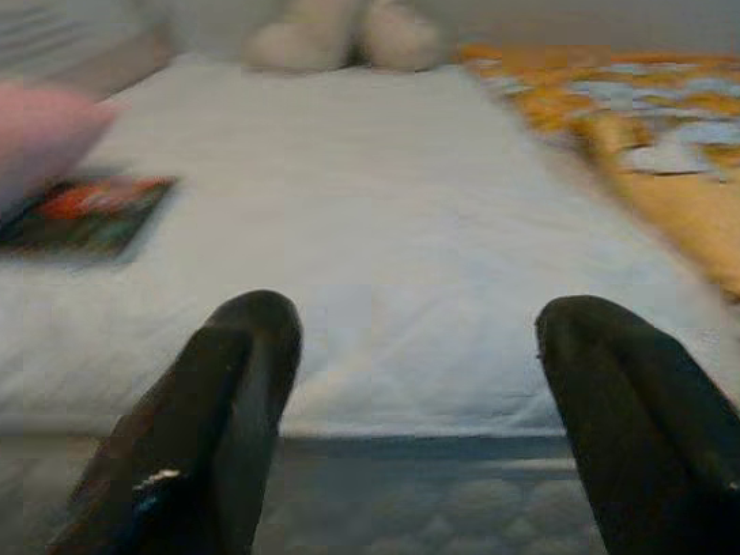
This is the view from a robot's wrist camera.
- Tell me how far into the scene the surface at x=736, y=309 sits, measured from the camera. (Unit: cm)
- 47.4 centimetres.
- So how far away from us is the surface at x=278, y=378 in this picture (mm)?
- 89 millimetres.
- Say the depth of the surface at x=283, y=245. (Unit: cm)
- 55.4 centimetres.
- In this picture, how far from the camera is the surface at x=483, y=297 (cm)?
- 49.2 centimetres.
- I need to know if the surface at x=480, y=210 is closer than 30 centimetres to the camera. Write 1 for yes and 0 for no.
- 0
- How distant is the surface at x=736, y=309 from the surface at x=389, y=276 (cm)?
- 29.8 centimetres.
